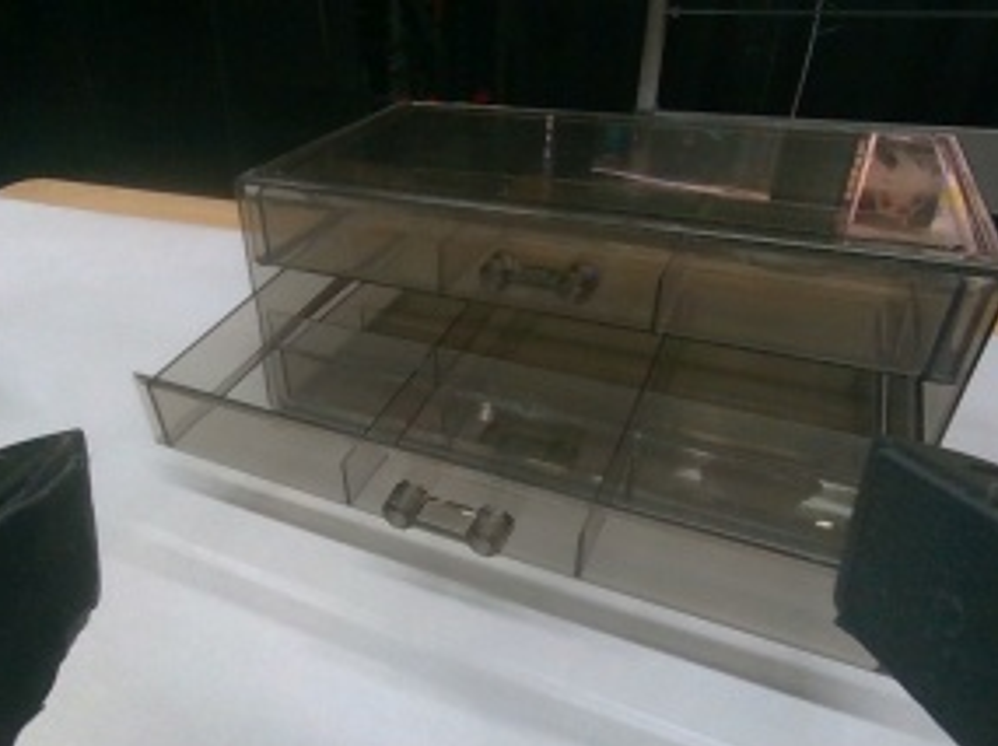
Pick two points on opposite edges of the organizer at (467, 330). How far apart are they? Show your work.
Real span ≈ 23.3 cm
Edge pixels: (242, 209), (952, 414)
Apparent span = √((952 − 242)² + (414 − 209)²) = 739 px
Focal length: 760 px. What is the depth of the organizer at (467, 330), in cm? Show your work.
Depth = focal length × real span ÷ apparent span = 760 × 23.3 ÷ 739 = 24.0 cm
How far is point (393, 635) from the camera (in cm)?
23.3
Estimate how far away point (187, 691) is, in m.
0.22
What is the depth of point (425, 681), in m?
0.22
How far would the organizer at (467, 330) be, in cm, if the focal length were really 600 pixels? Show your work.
Depth = focal length × real span ÷ apparent span = 600 × 23.3 ÷ 739 = 18.9 cm
